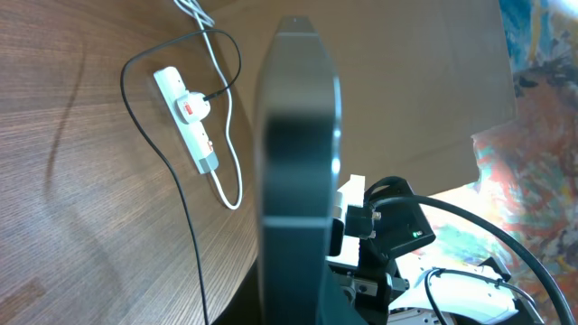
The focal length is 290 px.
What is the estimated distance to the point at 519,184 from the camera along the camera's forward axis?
2.20 meters

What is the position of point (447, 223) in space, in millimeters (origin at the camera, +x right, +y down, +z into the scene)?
(1238, 474, 2292)

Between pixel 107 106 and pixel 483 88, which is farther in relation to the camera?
pixel 483 88

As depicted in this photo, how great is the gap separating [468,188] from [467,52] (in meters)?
1.74

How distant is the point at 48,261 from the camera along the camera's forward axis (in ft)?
0.85

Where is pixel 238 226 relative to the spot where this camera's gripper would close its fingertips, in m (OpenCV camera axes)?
(-0.113, 0.106, 0.557)

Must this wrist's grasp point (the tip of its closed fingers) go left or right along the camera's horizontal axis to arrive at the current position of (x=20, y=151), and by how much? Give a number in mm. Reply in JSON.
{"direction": "left", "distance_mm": 247}

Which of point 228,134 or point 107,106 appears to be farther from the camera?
point 228,134

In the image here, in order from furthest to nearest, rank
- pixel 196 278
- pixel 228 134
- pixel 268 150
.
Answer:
pixel 228 134 > pixel 196 278 > pixel 268 150

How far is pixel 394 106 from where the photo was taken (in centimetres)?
88.0

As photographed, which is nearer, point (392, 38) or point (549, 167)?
point (392, 38)

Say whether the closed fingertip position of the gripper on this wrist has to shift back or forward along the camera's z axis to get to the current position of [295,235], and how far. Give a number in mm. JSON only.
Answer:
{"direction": "back", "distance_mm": 43}

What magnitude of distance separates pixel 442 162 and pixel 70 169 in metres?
0.93

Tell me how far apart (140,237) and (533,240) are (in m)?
2.88

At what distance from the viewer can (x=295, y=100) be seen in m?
0.05

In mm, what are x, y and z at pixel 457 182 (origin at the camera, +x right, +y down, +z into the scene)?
(530, 62, 923)

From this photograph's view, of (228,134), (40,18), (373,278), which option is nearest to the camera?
(373,278)

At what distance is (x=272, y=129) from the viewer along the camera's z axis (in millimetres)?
47

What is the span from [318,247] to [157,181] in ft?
1.42

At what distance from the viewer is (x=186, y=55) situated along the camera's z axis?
658mm

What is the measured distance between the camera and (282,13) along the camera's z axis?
0.85 metres

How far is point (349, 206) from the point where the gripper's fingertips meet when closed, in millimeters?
89

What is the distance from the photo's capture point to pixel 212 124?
2.221ft

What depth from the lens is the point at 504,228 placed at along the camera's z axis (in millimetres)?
2275

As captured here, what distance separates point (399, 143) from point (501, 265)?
55.1 centimetres

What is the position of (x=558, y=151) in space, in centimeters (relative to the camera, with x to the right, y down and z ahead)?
(196.9, -8.8, 212.5)

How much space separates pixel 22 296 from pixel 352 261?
0.27 m
